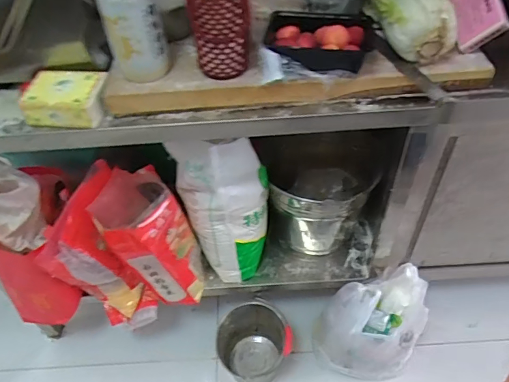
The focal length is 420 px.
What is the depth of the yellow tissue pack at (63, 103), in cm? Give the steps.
Edges: (18, 100), (101, 102)
Actual span ~ 14.2 cm
Span in the image = sqrt((101 - 18)**2 + (102 - 100)**2) = 83 px
Distance = focal length * actual span / span in the image = 420 * 14.2 / 83 = 71.9 cm
